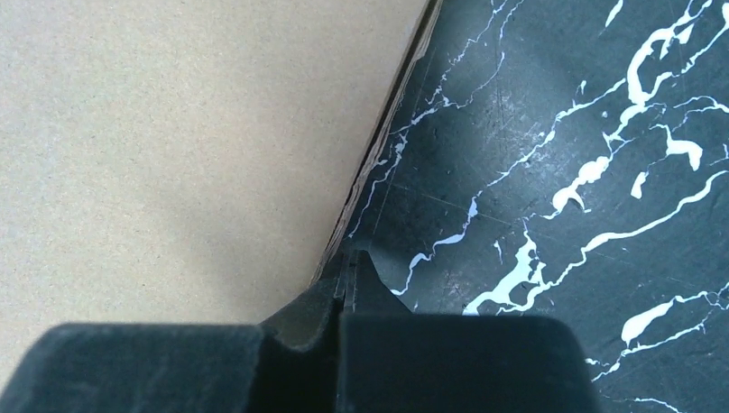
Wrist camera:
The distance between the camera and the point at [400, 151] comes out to 18 cm.
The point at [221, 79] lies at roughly 18 cm from the camera.
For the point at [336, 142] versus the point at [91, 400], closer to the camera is the point at [91, 400].
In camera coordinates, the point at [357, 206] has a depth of 19 cm.
